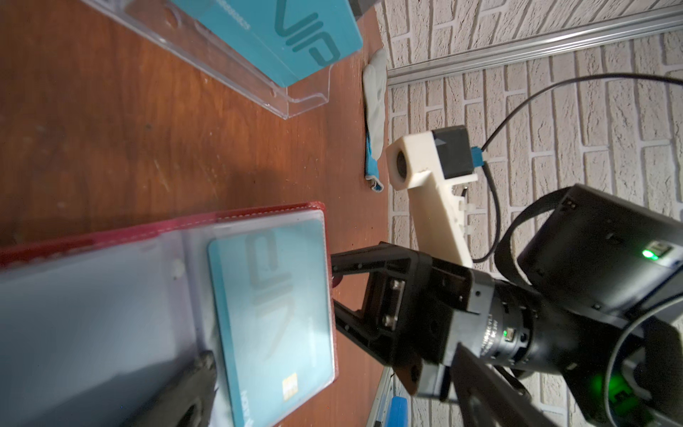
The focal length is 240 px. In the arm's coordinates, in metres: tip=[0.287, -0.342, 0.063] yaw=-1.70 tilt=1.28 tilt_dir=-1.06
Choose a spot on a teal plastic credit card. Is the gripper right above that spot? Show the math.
Teal plastic credit card: pixel (269, 325)
Spot straight below the gripper: (285, 353)
Offset right in the picture ~ -0.006 m
Offset up in the picture ~ 0.012 m
Picture right, in the arm's axes = (cos(yaw), sin(yaw)) = (cos(-1.70), sin(-1.70)) = (-0.129, -0.992)
Picture up, in the arm's axes = (-sin(yaw), cos(yaw)) = (0.992, -0.129)
Move = offset right * picture right + offset up * picture up = -0.006 * (-0.129, -0.992) + 0.012 * (0.992, -0.129) = (0.013, 0.004) m
New position = tip + move = (0.287, -0.342) + (0.013, 0.004) = (0.300, -0.338) m
Distance to move = sqrt(0.013**2 + 0.004**2) = 0.014 m
Lined up (within 0.02 m)? 0.014 < 0.02, so yes
